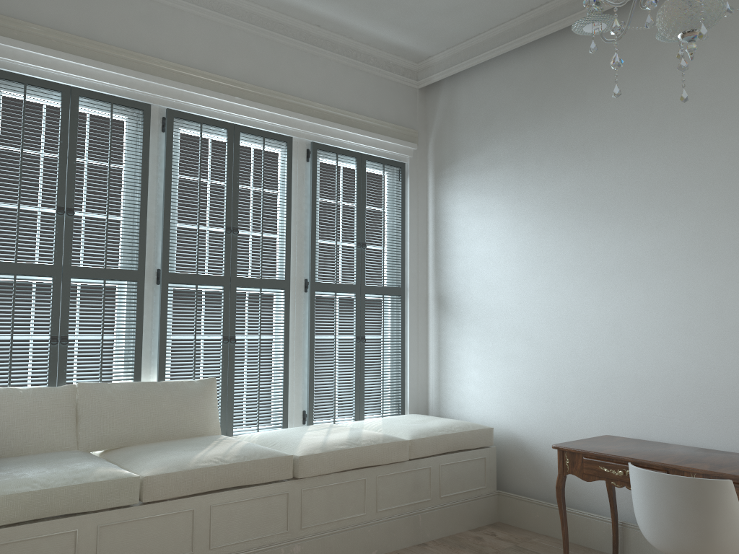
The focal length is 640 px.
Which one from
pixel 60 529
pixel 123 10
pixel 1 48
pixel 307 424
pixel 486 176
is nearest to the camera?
pixel 60 529

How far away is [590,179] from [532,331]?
104 cm

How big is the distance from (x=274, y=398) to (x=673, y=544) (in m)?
2.42

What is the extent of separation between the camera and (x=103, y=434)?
10.7 ft

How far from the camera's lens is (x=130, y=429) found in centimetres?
334

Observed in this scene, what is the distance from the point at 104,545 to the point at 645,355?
2900mm

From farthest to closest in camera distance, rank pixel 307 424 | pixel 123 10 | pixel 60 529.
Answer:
pixel 307 424, pixel 123 10, pixel 60 529

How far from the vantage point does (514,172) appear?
173 inches

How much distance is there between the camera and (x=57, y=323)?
3.29m

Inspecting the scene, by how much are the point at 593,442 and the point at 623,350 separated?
619 mm

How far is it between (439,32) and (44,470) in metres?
3.62

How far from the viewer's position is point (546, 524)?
155 inches

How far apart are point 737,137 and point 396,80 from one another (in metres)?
2.49

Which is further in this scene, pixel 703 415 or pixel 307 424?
pixel 307 424

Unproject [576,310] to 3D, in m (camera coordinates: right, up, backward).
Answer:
(1.28, -0.21, -3.97)

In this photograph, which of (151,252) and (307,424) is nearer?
(151,252)

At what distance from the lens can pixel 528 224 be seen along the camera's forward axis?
14.1 feet

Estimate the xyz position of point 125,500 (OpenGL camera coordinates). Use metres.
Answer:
(-1.04, -0.95, -2.72)

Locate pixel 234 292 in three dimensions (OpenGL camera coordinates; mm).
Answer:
(-833, -95, -3939)

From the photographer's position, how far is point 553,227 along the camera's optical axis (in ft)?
13.5

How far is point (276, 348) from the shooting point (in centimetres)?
410

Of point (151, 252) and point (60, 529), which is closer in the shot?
point (60, 529)

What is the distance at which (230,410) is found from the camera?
12.7 feet
